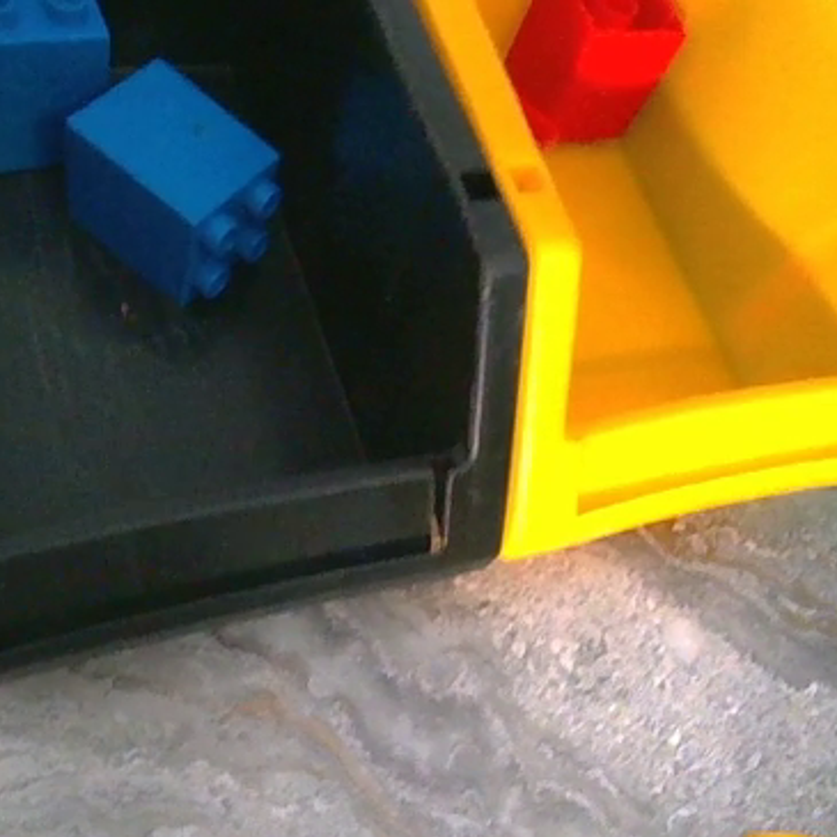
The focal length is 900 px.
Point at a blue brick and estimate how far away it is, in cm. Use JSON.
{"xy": [173, 182], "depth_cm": 20.4}
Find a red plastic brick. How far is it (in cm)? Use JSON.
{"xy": [585, 58], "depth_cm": 25.0}
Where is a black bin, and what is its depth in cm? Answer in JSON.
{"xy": [72, 459], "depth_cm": 20.6}
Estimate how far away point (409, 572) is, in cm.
18.7
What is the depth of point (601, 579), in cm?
23.5
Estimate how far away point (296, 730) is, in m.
0.201
